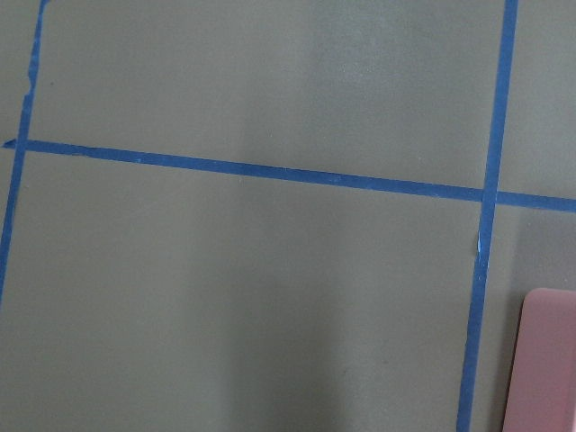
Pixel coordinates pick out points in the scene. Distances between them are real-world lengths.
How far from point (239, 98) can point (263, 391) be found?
24.0cm

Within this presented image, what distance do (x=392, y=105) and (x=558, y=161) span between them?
0.132 meters

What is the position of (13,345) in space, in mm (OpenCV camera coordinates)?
(-242, 114, 363)

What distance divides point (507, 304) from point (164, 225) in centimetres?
27.9

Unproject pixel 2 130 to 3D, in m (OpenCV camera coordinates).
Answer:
(-0.258, -0.076, 0.373)

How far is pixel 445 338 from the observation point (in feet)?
1.049

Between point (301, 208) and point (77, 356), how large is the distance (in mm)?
229

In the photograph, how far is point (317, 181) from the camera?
33.7 cm

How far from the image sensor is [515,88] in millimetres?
322

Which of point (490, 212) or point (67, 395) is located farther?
point (67, 395)

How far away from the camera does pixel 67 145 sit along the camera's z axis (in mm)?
365

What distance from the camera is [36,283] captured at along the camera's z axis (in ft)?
1.190

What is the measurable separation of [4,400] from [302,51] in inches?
15.58

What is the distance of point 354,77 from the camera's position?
33.7 cm

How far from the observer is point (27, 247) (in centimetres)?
36.5

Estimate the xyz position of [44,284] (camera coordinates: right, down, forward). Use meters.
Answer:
(-0.213, 0.061, 0.362)

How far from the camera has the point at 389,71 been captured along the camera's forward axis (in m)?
0.334

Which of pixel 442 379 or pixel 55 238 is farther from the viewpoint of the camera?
pixel 55 238

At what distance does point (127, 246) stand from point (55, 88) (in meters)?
0.156

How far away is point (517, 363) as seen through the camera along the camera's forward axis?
1.005 ft

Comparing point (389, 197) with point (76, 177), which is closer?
point (389, 197)
